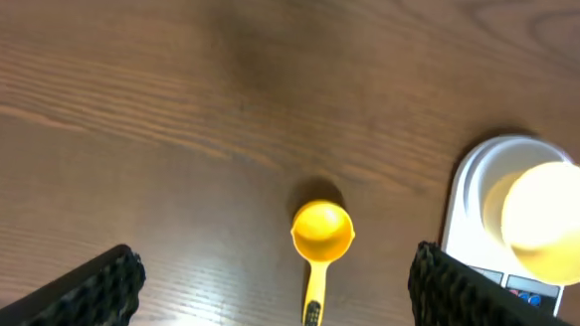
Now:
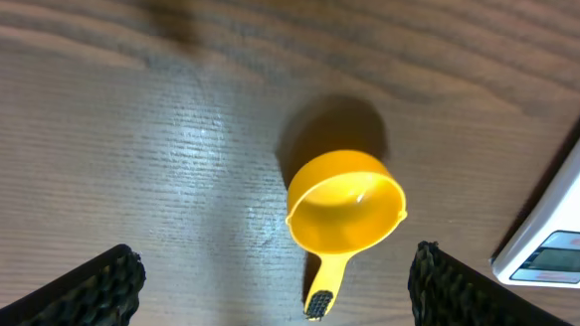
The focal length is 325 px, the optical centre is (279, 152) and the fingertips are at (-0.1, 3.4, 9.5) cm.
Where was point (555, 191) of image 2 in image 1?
[443, 236]
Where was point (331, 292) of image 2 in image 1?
[319, 303]
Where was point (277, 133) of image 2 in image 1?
[286, 194]
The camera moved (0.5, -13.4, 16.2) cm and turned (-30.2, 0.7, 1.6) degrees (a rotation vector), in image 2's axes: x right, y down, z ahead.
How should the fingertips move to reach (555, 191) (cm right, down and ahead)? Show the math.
Match in image 1: (443, 236)
Lens distortion: small
Corrected for the turn = (443, 236) rotated by (30.2, -0.7, -1.6) degrees = (439, 56)
Shift in y = 56 - 191 = -135 px
Pixels from centre = 56 - 152 = -96 px
Depth = (focal length × move down - pixels from centre × move ahead) / shift = (325 × (-13.4) - (-96) × 16.2) / (-135) = (-4355 - (-1555.2)) / (-135) = -2799.8 / (-135) = 20.7 cm
Right of the camera ≈ 17.9 cm
Down from the camera ≈ 2.5 cm
From the fingertips = (right, down, depth) - fingertips = (17.9, 2.5, 20.7) - (-0.1, 3.4, 9.5) = (18.0, -0.9, 11.2) cm
Is that point where the fingertips would close? no
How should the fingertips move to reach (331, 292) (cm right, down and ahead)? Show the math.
Match in image 1: (319, 303)
Lens distortion: small
Corrected for the turn = (319, 303) rotated by (30.2, -0.7, -1.6) degrees = (313, 121)
Shift in y = 121 - 292 = -171 px
Pixels from centre = 121 - 152 = -31 px
Depth = (focal length × move down - pixels from centre × move ahead) / shift = (325 × (-13.4) - (-31) × 16.2) / (-171) = (-4355 - (-502.2)) / (-171) = -3852.8 / (-171) = 22.5 cm
Right of the camera ≈ 3.7 cm
Down from the camera ≈ 9.9 cm
From the fingertips = (right, down, depth) - fingertips = (3.7, 9.9, 22.5) - (-0.1, 3.4, 9.5) = (3.8, 6.5, 13.0) cm
Is that point where the fingertips would close? no
